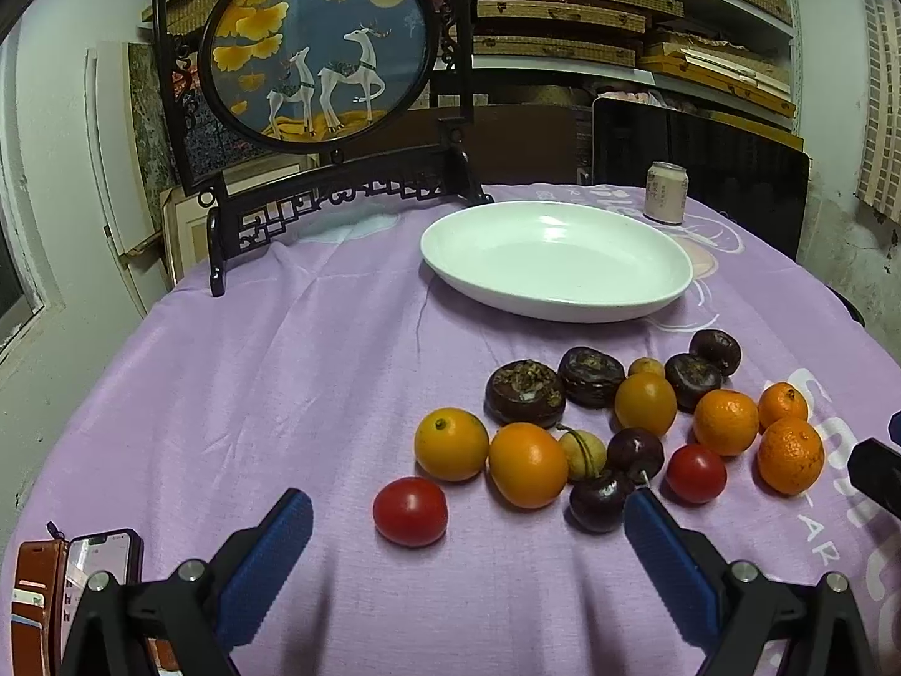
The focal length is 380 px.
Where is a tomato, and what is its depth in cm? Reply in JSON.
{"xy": [411, 511], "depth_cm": 14.7}
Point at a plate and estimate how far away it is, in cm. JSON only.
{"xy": [498, 291], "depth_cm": 25.3}
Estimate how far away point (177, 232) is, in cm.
103.1
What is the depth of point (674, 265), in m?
0.318
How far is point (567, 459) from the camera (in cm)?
17.4
